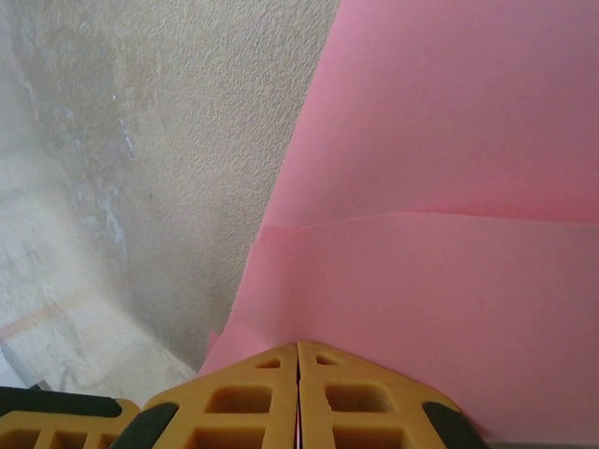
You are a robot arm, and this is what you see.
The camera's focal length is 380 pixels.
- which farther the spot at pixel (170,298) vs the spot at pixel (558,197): The spot at pixel (170,298)
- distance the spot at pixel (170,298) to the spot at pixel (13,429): 0.053 m
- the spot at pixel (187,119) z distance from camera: 0.090 m
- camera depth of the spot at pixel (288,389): 0.068 m
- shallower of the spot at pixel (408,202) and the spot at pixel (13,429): The spot at pixel (408,202)
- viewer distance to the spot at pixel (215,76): 0.079 m
